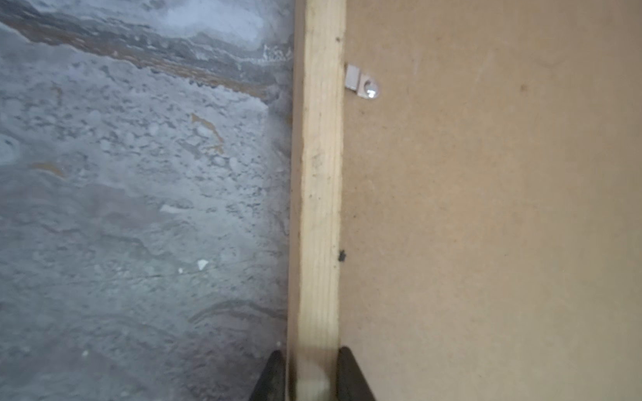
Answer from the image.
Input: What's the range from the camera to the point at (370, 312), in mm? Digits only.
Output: 108
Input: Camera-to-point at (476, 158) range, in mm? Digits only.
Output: 119
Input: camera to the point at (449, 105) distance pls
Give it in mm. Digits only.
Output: 116
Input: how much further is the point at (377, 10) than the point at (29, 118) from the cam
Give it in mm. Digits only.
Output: 28
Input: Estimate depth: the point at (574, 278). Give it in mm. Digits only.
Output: 133
